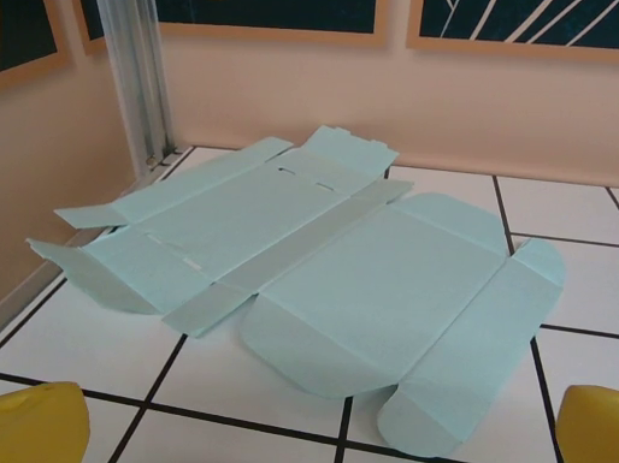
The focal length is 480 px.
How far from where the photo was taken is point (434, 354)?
0.873 feet

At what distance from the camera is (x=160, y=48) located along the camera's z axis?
1.604 ft

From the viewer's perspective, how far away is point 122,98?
1.576ft

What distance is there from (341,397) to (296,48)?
34.4cm

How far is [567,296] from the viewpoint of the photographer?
306 millimetres

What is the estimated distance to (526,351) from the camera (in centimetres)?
26.7

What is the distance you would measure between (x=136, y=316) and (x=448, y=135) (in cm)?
33.9

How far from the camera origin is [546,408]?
0.775 ft

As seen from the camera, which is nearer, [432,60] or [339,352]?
[339,352]

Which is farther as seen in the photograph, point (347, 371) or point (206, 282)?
point (206, 282)

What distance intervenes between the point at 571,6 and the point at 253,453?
0.420 m

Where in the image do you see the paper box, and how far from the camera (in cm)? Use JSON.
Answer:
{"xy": [330, 268], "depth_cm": 32.9}

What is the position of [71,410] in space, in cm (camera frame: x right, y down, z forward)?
(-4.5, 3.4, 8.9)

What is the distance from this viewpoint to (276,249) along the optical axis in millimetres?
348

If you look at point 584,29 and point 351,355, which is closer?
point 351,355

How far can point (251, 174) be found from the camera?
0.445 m

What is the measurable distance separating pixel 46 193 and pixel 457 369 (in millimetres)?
339

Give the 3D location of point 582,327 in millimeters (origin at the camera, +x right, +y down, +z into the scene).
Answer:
(164, 58, 282)
